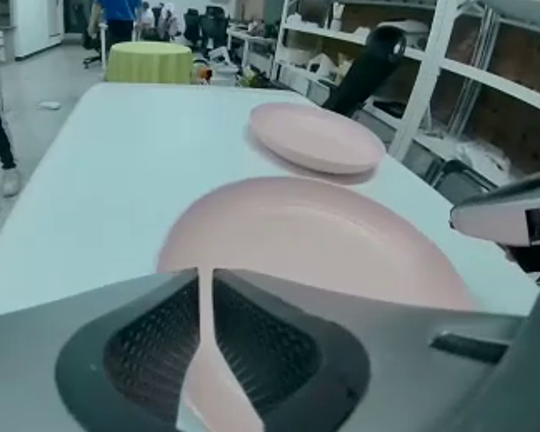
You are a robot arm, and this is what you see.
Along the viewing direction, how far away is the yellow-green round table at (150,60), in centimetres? roughly 127 cm
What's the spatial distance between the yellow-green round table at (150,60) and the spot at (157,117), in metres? roughly 1.27 m
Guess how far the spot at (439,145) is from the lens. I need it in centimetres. roughly 131 cm
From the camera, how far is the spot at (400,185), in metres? roughly 0.43 m
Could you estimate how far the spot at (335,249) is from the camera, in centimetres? roughly 28 cm
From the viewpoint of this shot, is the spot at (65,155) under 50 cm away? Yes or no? yes
